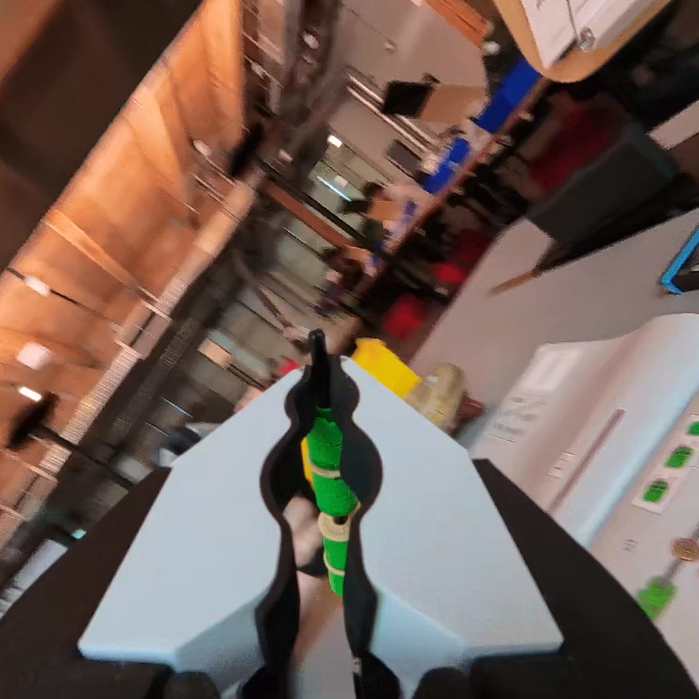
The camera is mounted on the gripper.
I want to know how far pixel (373, 522) is from the camera.
[1] 2.1 inches
[2] 3.1 inches
[3] 4.6 inches
-> [2]
Is the distance from the camera to pixel (324, 637) greater than the distance to pixel (25, 152)?
[1] Yes
[2] No
-> [2]
How far does pixel (542, 589) lie from the point of view of this shot?
[1] 6.3 inches
[2] 2.7 inches
[3] 1.8 inches
[4] 4.1 inches
-> [2]
